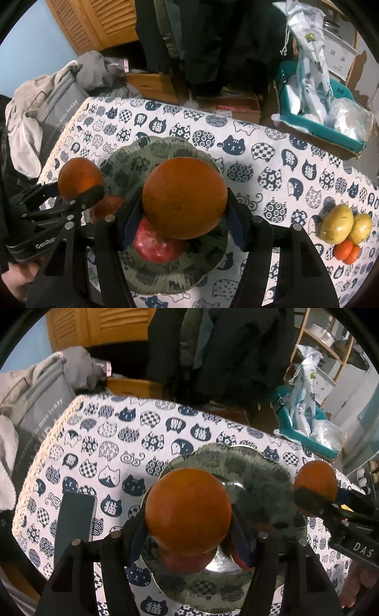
distance from pixel (x=252, y=155) to the orange @ (x=184, y=198) is roughly 7 in
As for the orange @ (x=184, y=198) and pixel (x=218, y=64), the farther away is pixel (x=218, y=64).
Pixel (x=283, y=53) lies at roughly 9 in from the camera.
The picture puts pixel (x=209, y=193) at a depth of 3 in.
By my estimate, pixel (x=254, y=94) is 22 in from the camera.
From the camera's viewpoint, the farther of pixel (x=159, y=124) and pixel (x=161, y=214) is pixel (x=159, y=124).
